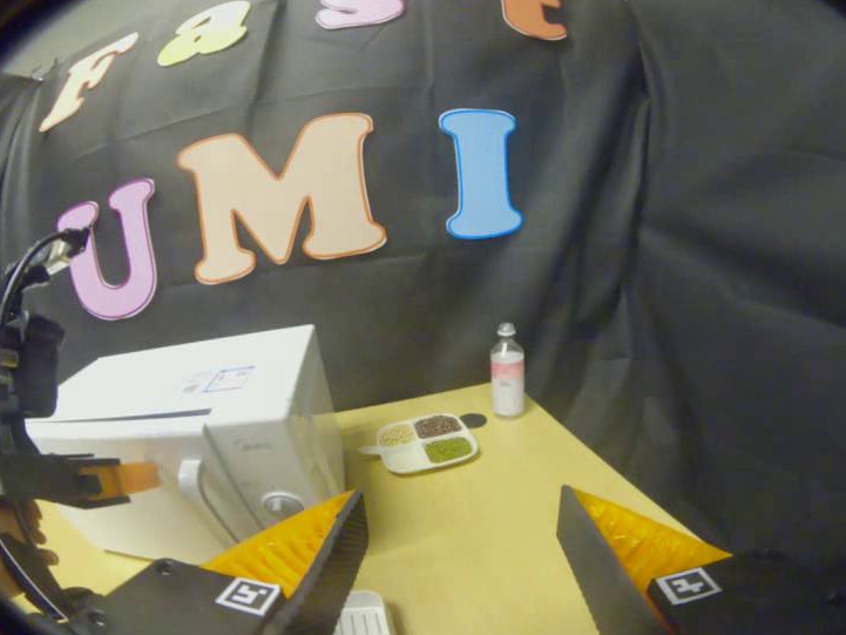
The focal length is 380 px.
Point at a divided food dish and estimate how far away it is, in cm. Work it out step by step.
Position in the image: (427, 441)
Opposite edges: (371, 455), (472, 434)
Apparent size = √((472 - 371)² + (455 - 434)²) = 103 px
Physical size ≈ 17.1 cm
Distance from the camera = focal length × physical size / apparent size = 380 × 17.1 / 103 = 63.1 cm
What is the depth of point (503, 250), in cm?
72.7
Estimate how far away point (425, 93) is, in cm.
56.9
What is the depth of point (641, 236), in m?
0.78
